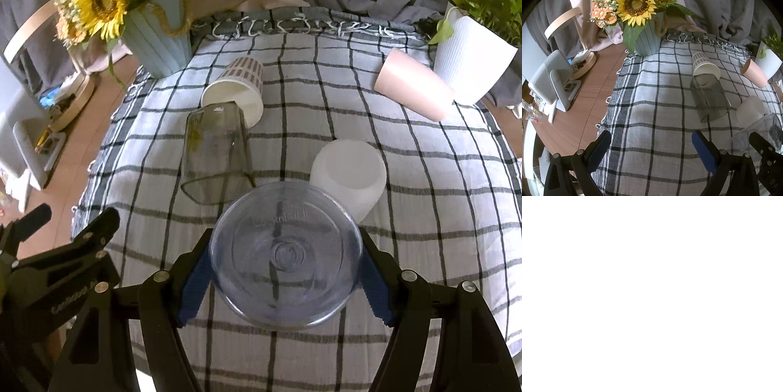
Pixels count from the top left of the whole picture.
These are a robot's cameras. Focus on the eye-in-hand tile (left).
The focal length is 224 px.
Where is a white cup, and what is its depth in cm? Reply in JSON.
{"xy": [348, 171], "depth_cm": 16.4}
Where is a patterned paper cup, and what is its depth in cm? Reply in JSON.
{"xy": [239, 89], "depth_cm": 21.8}
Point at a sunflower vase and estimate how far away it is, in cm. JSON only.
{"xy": [159, 32], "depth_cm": 26.2}
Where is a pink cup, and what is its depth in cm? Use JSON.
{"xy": [413, 89], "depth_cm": 23.5}
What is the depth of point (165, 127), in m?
0.28
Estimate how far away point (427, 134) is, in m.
0.25
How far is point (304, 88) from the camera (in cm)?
29.9
